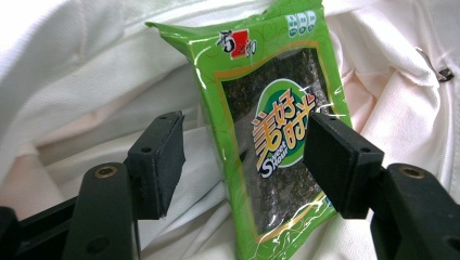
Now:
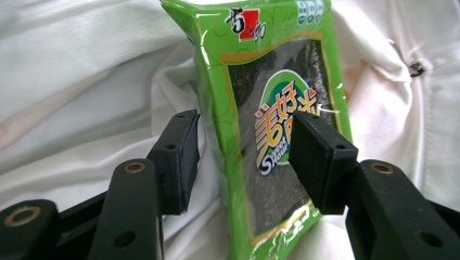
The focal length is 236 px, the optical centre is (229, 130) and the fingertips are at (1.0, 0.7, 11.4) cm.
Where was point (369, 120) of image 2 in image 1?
[396, 123]
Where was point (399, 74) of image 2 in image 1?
[426, 79]
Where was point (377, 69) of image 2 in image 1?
[403, 75]
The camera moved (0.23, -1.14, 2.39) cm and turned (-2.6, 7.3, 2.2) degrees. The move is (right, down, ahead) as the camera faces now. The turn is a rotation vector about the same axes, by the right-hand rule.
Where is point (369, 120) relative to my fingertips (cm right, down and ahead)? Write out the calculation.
In image 1: (396, 123)
Lens distortion: small
Without the rotation = (396, 123) rotated by (2.6, -7.3, -2.2) degrees = (354, 108)
Shift in x = 354 - 369 = -15 px
Pixels from centre = 354 - 229 = 125 px
Depth = (focal length × move right - pixels from centre × move ahead) / shift = (236 × 0.23 - 125 × 2.39) / (-15) = (54.28 - 298.75) / (-15) = -244.47 / (-15) = 16.3 cm
Right of the camera = (x - centre x) × depth / focal length = (369 - 229) × 16.3 / 236 = 9.7 cm
Down from the camera = (y - centre y) × depth / focal length = (120 - 130) × 16.3 / 236 = -0.7 cm
Offset = (right, down, depth) - fingertips = (9.7, -0.7, 16.3) - (1.0, 0.7, 11.4) = (8.7, -1.4, 4.9) cm
If I closed now, would that point be between the fingertips? no
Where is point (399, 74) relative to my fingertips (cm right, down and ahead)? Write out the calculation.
In image 1: (426, 79)
Lens distortion: small
Without the rotation = (426, 79) rotated by (2.6, -7.3, -2.2) degrees = (379, 66)
Shift in x = 379 - 399 = -20 px
Pixels from centre = 379 - 229 = 150 px
Depth = (focal length × move right - pixels from centre × move ahead) / shift = (236 × 0.23 - 150 × 2.39) / (-20) = (54.28 - 358.5) / (-20) = -304.22 / (-20) = 15.2 cm
Right of the camera ≈ 11.1 cm
Down from the camera ≈ -3.6 cm
Offset = (right, down, depth) - fingertips = (11.1, -3.6, 15.2) - (1.0, 0.7, 11.4) = (10.1, -4.3, 3.8) cm
If I closed now, would that point be between the fingertips? no
